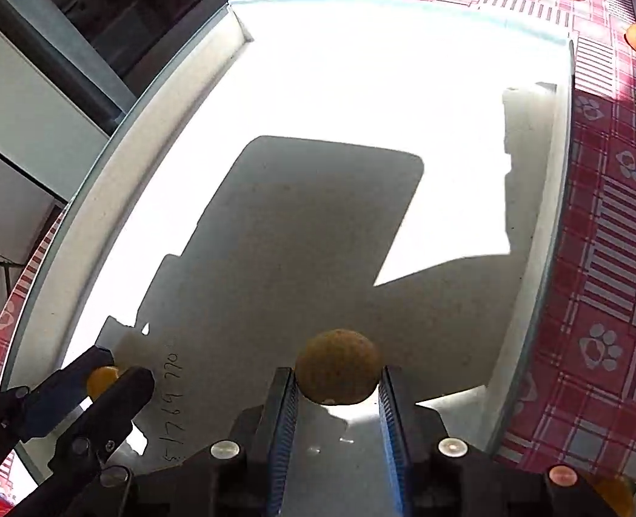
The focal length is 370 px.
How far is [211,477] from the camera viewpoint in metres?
0.07

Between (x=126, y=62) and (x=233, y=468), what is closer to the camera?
(x=233, y=468)

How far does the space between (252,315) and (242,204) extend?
53 millimetres

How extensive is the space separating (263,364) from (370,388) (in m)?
0.04

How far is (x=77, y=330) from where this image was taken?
17.0cm

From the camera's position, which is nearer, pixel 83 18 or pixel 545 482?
pixel 545 482

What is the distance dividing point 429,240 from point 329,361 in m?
0.06

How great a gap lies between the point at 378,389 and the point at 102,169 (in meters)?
0.17

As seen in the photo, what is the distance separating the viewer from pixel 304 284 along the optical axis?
14.3 cm

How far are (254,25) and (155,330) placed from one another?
0.651 feet

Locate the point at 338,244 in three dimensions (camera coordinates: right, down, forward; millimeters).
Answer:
(8, -5, 146)

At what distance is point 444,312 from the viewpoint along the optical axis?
125 millimetres

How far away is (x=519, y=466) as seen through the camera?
0.10 meters

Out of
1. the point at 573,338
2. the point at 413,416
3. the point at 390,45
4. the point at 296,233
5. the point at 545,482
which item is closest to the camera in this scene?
the point at 545,482

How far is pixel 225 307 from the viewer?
0.15 meters

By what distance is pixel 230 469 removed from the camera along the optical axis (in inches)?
2.74

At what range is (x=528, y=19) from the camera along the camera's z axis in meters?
0.18

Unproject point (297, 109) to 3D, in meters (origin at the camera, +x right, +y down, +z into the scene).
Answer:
(-0.011, -0.077, 0.183)

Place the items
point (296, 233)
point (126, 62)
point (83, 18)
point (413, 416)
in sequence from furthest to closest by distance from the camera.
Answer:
point (126, 62), point (83, 18), point (296, 233), point (413, 416)

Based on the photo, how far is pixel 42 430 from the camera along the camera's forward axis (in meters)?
0.11

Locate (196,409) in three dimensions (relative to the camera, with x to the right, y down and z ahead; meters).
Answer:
(-0.050, 0.060, 0.135)

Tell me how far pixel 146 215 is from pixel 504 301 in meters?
0.17

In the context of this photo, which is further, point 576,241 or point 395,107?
point 395,107
